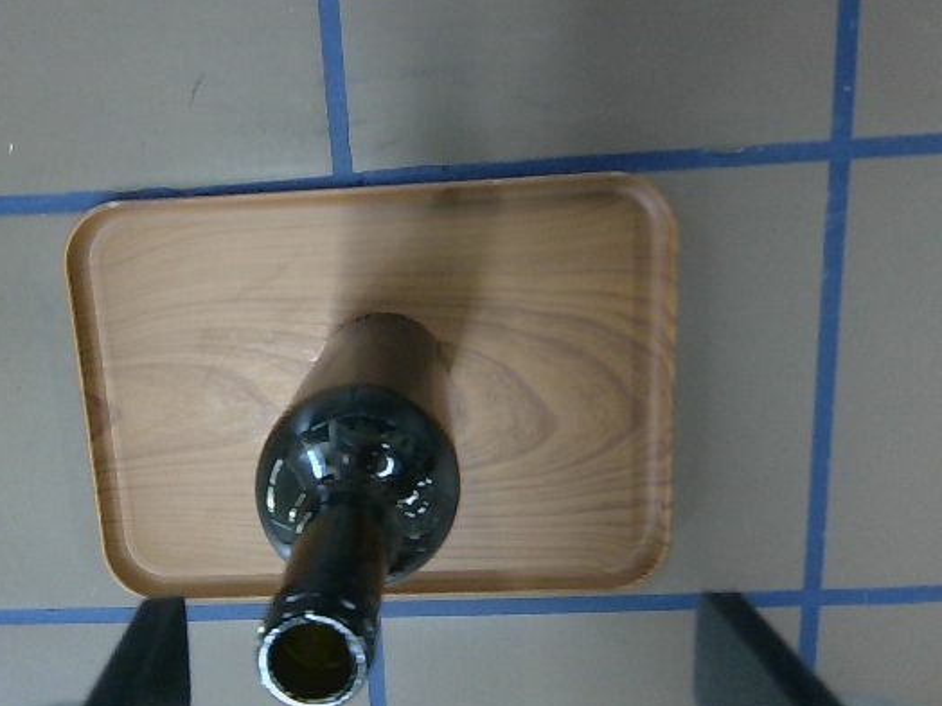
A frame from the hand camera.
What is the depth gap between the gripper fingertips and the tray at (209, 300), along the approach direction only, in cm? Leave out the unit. 29
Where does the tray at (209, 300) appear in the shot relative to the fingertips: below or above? above
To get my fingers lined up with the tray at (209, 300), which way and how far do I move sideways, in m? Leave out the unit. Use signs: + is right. -0.10
